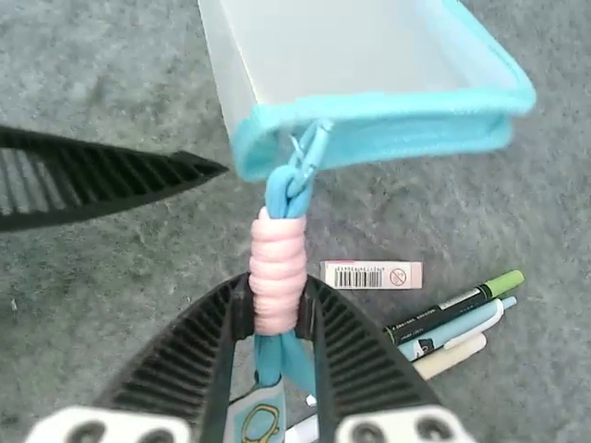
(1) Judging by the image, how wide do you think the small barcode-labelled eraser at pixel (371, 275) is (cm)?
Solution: roughly 1.6 cm
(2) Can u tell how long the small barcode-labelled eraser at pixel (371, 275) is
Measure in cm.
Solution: I make the small barcode-labelled eraser at pixel (371, 275) about 6.1 cm.
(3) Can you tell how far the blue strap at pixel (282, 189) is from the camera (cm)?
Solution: Roughly 11.8 cm.
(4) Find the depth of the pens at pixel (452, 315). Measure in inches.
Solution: Its depth is about 10.0 in.
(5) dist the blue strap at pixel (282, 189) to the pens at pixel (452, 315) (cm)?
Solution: Roughly 17.8 cm.
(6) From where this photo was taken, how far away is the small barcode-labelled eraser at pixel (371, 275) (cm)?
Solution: About 24.3 cm.
